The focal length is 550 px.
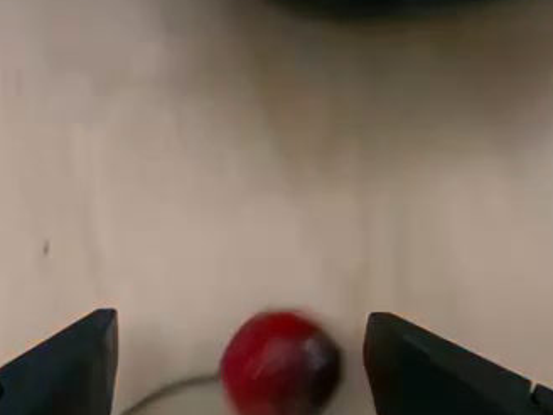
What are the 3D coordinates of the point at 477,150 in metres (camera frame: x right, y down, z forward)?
(0.050, -0.014, 0.148)

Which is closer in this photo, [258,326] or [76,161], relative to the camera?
[258,326]

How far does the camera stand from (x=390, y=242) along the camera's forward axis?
0.138m

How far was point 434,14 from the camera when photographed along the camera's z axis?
6.39 inches

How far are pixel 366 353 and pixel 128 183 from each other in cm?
7.5

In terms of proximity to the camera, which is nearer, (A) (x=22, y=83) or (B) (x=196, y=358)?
(B) (x=196, y=358)

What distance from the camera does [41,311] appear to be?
0.421 feet

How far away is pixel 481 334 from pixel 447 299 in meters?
0.010

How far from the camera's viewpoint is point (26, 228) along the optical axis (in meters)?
0.136

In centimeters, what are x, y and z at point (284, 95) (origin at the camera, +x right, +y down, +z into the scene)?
(0.1, -3.0, 15.3)

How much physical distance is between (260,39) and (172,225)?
6.0 centimetres

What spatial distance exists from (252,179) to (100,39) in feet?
0.210

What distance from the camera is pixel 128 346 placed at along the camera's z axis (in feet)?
0.414

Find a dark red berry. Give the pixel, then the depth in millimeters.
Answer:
(277, 375), 112 millimeters

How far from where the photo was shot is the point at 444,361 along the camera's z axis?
8.6cm

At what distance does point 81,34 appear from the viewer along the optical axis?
0.159 meters

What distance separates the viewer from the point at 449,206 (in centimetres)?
14.2
